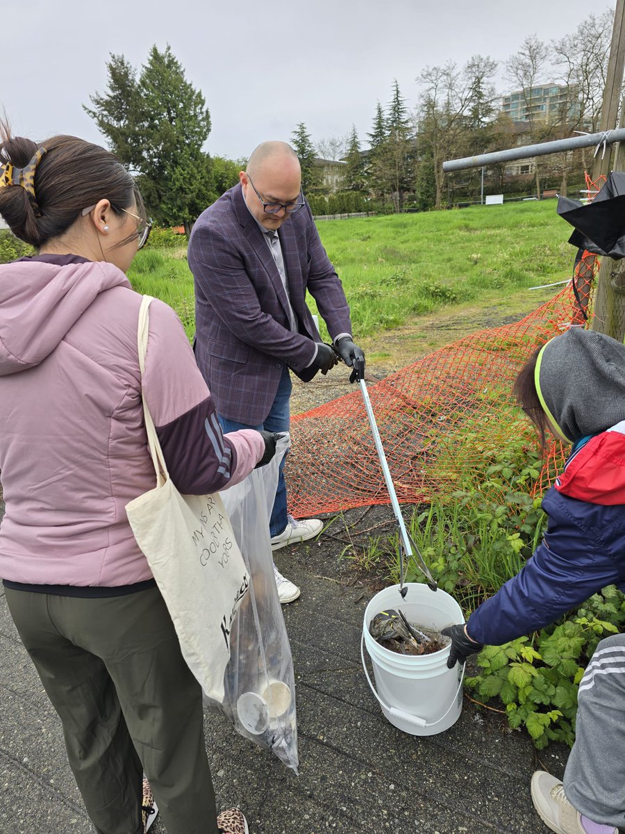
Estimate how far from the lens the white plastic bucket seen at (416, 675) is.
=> 1.55 m.
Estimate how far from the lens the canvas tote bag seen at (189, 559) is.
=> 1.17 m.
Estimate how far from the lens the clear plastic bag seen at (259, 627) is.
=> 1.61 m.
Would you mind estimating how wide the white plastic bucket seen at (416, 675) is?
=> 0.25 m.
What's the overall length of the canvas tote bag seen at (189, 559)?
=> 0.76 m.
